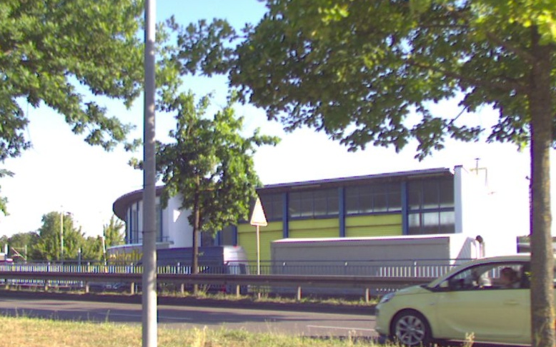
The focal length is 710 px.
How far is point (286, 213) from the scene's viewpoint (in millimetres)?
36746

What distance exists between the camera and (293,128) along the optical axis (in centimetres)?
830

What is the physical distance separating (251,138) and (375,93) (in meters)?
13.5

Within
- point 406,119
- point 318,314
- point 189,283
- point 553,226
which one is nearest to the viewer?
point 553,226

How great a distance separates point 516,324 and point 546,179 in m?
4.09

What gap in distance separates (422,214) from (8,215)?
18281 millimetres

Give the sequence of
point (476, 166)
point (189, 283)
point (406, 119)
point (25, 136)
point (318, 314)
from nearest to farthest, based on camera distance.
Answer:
point (406, 119)
point (25, 136)
point (318, 314)
point (189, 283)
point (476, 166)

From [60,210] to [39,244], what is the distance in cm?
540

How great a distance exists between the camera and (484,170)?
122 feet

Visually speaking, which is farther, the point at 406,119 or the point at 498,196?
the point at 498,196

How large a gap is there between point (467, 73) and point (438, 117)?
0.95 meters

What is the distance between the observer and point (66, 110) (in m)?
11.3

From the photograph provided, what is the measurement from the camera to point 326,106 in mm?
7902

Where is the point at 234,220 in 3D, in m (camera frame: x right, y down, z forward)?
(-1.41, 1.47, 22.62)

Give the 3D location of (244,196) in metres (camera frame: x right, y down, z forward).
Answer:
(-1.03, 0.69, 21.48)

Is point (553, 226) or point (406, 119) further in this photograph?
point (406, 119)

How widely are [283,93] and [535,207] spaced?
2614mm

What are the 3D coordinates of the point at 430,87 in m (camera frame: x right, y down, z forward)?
(1.26, -0.69, 6.33)

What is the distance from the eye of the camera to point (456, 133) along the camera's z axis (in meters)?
7.58

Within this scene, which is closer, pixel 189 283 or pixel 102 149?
pixel 102 149

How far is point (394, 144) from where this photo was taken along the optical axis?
24.1 ft

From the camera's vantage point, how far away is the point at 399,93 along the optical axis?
22.3ft

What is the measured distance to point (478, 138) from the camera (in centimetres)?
862
